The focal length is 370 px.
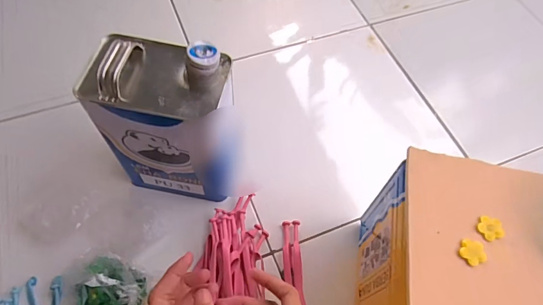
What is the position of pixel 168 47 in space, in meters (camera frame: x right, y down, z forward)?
(-0.132, -0.134, 0.475)

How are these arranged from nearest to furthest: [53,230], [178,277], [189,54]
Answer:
1. [178,277]
2. [189,54]
3. [53,230]

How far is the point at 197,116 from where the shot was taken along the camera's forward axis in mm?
423

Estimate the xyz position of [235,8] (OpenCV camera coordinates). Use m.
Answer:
(-0.080, -0.323, 0.834)

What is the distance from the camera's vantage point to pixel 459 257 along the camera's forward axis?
1.118 feet

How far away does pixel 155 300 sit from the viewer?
28.5 centimetres

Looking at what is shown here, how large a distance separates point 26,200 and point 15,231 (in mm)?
48

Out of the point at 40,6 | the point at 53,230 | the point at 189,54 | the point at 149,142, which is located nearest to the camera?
the point at 189,54

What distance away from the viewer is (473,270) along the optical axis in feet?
1.096

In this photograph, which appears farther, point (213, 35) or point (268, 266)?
point (213, 35)

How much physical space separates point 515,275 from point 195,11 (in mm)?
750

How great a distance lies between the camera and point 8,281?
0.524m

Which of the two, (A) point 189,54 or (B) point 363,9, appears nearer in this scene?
(A) point 189,54

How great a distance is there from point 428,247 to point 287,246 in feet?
0.860

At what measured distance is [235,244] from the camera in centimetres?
55.5

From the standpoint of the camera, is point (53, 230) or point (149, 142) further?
point (53, 230)

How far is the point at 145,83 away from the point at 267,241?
0.984 ft

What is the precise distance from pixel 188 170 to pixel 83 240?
18.6cm

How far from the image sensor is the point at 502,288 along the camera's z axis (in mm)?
326

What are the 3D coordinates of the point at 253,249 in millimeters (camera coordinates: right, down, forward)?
(-27, 145, 556)

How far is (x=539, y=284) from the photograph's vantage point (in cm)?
32.9

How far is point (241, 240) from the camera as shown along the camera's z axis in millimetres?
555

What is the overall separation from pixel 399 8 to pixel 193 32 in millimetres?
468
